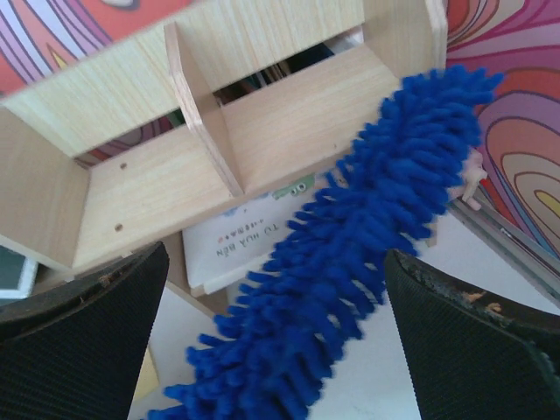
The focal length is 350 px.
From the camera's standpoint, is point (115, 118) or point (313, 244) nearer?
point (313, 244)

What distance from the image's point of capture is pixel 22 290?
0.973 feet

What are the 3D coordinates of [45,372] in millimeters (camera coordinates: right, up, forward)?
(-50, -34, 73)

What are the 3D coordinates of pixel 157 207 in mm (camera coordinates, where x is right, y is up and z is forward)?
(-122, 6, 347)

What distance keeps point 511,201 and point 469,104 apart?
0.366 m

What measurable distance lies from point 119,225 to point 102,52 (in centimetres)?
16.6

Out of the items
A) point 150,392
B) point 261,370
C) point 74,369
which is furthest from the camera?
point 150,392

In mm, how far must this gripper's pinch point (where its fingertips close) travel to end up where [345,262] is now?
50

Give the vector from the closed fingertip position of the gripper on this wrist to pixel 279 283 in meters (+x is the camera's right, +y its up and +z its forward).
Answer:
(0.002, -0.021, 0.042)

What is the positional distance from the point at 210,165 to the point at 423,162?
0.726 feet

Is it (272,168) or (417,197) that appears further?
(272,168)

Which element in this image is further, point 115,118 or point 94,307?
point 115,118

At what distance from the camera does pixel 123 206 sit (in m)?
0.366

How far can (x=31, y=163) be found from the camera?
1.129ft

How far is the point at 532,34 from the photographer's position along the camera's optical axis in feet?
1.069

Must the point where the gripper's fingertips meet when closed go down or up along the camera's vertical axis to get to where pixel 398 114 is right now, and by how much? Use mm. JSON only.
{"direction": "up", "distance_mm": 83}

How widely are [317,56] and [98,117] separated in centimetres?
29.9

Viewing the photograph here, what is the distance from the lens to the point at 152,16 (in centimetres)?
58.6

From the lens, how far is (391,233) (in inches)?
7.35

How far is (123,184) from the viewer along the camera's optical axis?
0.388m

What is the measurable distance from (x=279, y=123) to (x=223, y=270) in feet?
0.608

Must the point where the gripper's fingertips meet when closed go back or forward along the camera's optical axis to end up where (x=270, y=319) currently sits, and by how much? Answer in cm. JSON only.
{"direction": "forward", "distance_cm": 3.2}

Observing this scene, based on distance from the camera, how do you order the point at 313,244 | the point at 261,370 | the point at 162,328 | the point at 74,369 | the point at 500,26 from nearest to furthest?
1. the point at 74,369
2. the point at 261,370
3. the point at 313,244
4. the point at 500,26
5. the point at 162,328

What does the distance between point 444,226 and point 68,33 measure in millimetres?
664

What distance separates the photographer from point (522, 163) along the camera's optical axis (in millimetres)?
429

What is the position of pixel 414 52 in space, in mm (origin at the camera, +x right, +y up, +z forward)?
(113, 134, 287)

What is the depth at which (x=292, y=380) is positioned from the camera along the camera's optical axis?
0.174m
